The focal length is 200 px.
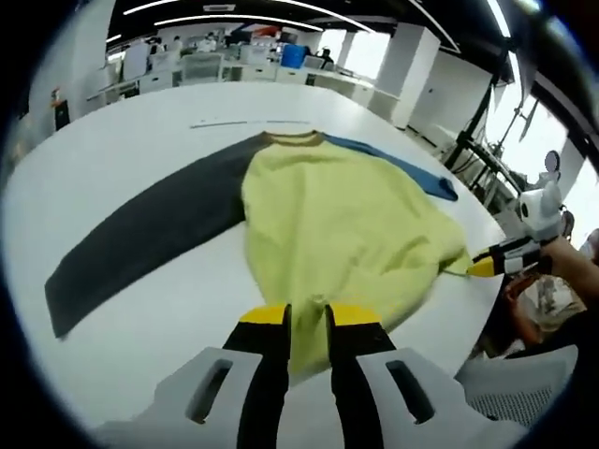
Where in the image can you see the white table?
(141, 139)

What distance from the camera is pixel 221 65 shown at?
4.732 feet

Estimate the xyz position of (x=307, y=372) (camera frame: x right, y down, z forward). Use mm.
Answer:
(-1, 121, 123)

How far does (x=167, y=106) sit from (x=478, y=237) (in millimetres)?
907

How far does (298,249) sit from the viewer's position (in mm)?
198

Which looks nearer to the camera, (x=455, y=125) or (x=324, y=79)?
(x=324, y=79)

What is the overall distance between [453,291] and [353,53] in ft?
21.072

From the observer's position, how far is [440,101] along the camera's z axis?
334.5 cm

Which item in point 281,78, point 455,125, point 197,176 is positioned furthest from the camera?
point 455,125

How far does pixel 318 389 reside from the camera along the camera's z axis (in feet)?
0.371

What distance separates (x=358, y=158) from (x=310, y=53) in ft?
14.241

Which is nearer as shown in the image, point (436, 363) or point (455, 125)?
point (436, 363)

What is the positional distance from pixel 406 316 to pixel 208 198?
0.262 meters

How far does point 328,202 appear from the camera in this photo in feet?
0.849

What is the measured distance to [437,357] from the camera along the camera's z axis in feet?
0.460

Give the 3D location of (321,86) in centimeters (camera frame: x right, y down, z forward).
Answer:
(23.4, -238.4, 296.4)

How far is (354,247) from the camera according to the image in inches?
8.60

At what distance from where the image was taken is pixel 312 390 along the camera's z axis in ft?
0.366
